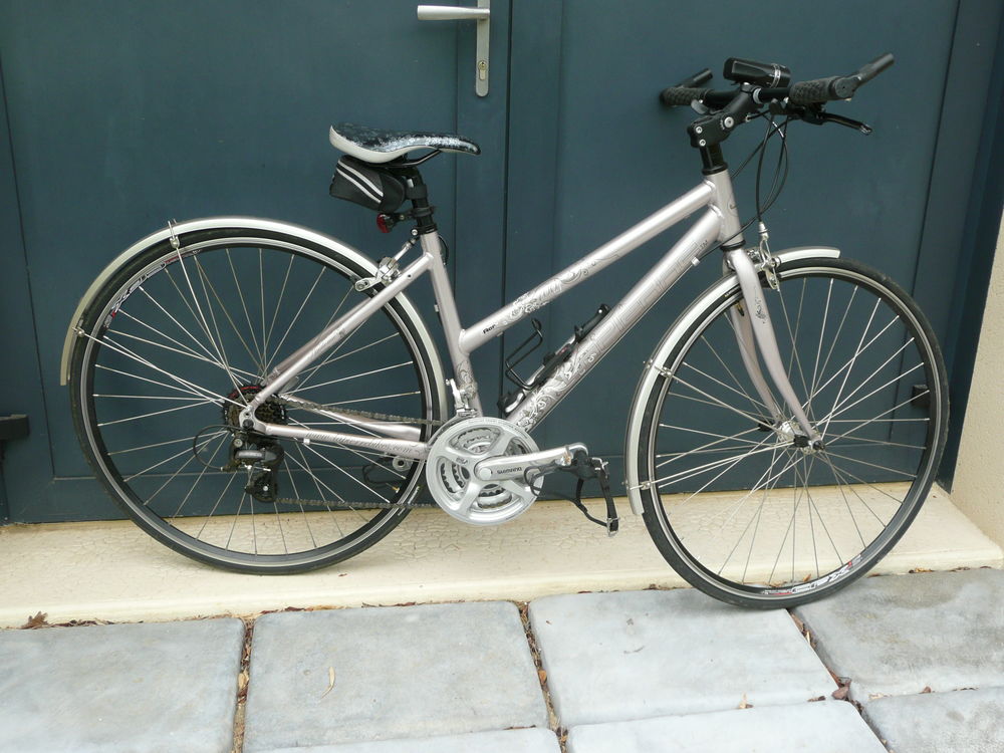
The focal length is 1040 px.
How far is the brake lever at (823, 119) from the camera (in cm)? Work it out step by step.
Edge pixels: (776, 110), (872, 129)
Real size ≈ 15.4 cm
Size in the image = √((872 - 776)² + (129 - 110)²) = 98 px
Depth = focal length · real size / size in the image = 1040 · 15.4 / 98 = 163.4 cm
